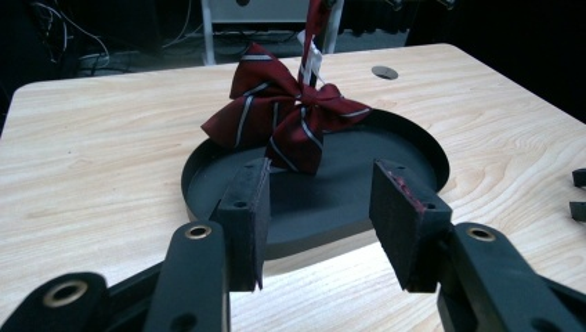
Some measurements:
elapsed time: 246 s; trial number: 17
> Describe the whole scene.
A dark red bow tie with pale stripes rests partly in a black oval tray on a light wood-grain table. Two black gripper fingers reach in from the bottom of the view. Behind the table it is dark, with some cables visible at the upper left.
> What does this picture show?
A black robotic gripper is in front of a black oval tray holding a striped dark red bow tie on a light wooden table.
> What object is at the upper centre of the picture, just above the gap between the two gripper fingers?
A dark red striped bow tie
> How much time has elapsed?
246 s
> Let me know the depth of pixel (346, 186). [mm] Number only.
337
> I'd like the distance from the camera to pixel (165, 17). [mm] Number only.
1786
